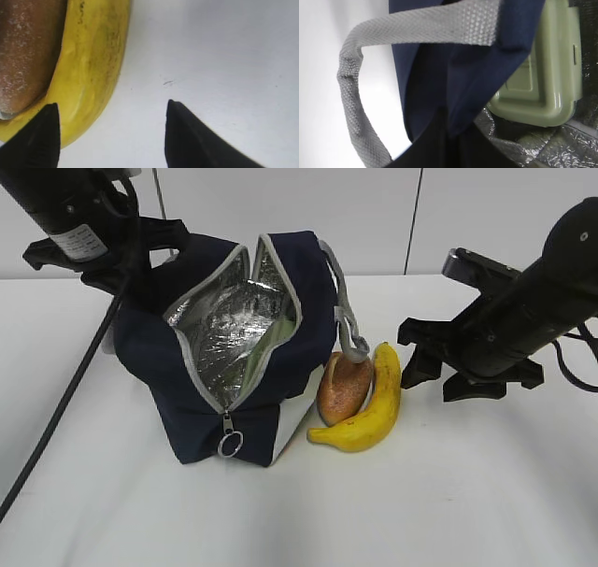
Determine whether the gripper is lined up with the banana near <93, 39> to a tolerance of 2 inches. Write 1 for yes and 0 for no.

1

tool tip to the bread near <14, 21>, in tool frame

Left 2.0 inches / up 1.2 inches / forward 1.9 inches

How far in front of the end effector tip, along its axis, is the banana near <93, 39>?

2.0 inches

